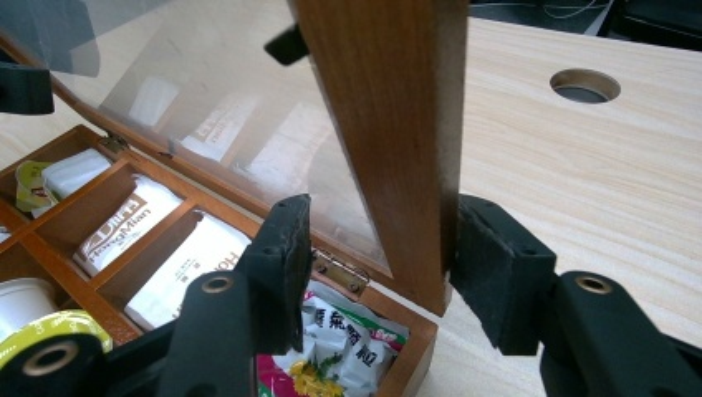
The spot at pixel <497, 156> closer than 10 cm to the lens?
Nope.

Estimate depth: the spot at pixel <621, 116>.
25.9 cm.

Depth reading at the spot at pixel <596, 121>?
25.9 cm.

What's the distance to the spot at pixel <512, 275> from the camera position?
7.0 cm.

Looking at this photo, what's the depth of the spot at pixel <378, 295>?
13.5 cm.

